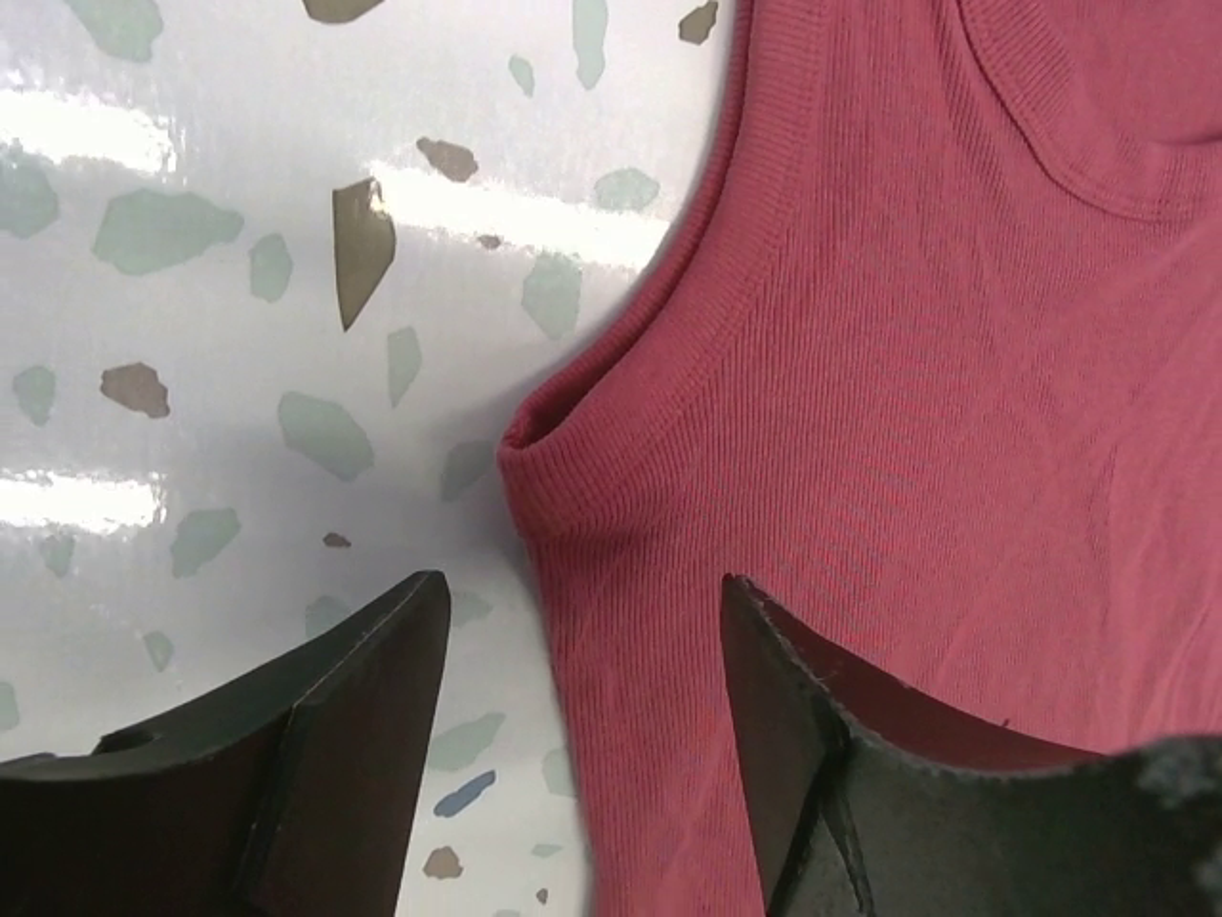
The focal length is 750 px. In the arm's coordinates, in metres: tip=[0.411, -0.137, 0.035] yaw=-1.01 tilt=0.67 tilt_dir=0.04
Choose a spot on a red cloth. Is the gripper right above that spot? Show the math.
Red cloth: at (905, 386)
Going straight down, the gripper lands at: (551, 551)
Gap right in the image ≈ 0.098 m
Gap up in the image ≈ 0.032 m
Image right, in the arm's axes = (cos(yaw), sin(yaw)) = (cos(-1.01), sin(-1.01)) = (0.532, -0.847)
Image up, in the arm's axes = (-sin(yaw), cos(yaw)) = (0.847, 0.532)
Move = gap right × image right + gap up × image up = 0.098 × (0.532, -0.847) + 0.032 × (0.847, 0.532) = (0.079, -0.066) m
Target = tip + move = (0.411, -0.137) + (0.079, -0.066) = (0.490, -0.203) m
Distance to move = √(0.079² + (-0.066)²) = 0.103 m
Lined up (within 0.02 m)? 0.103 ≥ 0.02, so no
